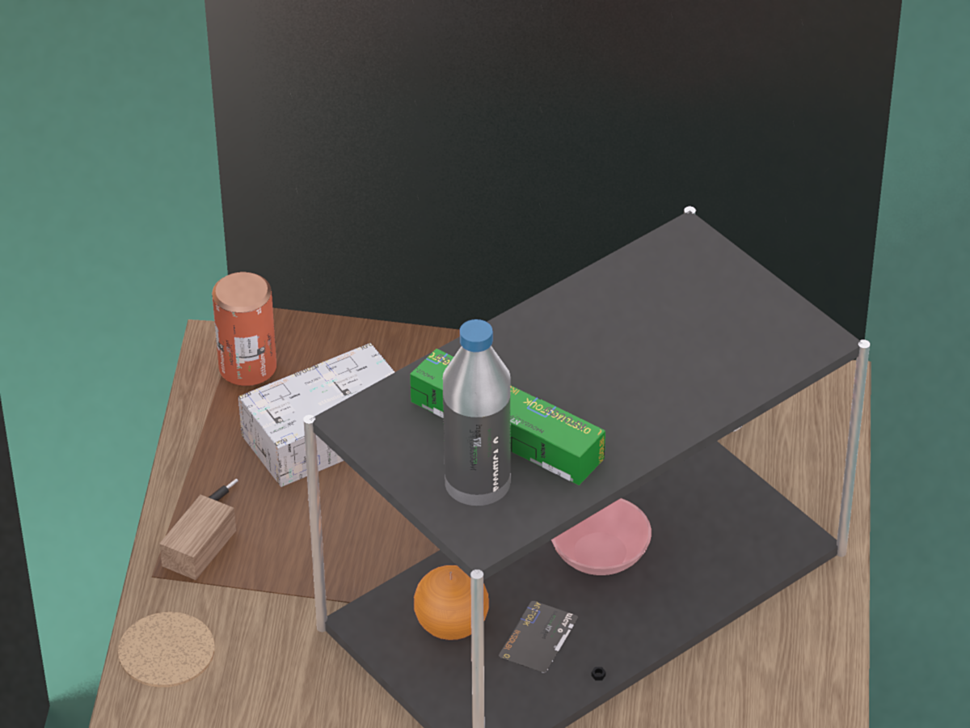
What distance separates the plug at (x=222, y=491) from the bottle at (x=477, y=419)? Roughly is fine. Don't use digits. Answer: fifty-nine centimetres
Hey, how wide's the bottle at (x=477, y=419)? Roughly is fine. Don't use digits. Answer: six centimetres
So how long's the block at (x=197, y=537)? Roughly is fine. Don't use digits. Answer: nine centimetres
